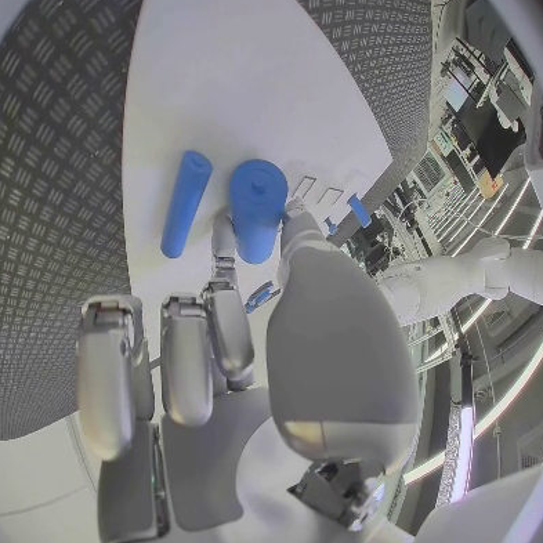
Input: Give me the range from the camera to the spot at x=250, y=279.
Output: Looking through the camera, the spot at x=250, y=279 is about 28.6 cm away.
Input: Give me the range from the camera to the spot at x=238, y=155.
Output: Looking through the camera, the spot at x=238, y=155 is about 9.9 cm away.
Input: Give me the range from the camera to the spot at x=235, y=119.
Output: Looking through the camera, the spot at x=235, y=119 is about 8.0 cm away.
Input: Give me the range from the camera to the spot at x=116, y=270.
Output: Looking through the camera, the spot at x=116, y=270 is about 9.8 cm away.
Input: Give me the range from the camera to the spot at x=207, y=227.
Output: Looking through the camera, the spot at x=207, y=227 is about 13.1 cm away.
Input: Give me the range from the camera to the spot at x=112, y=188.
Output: Looking through the camera, the spot at x=112, y=188 is about 6.4 cm away.
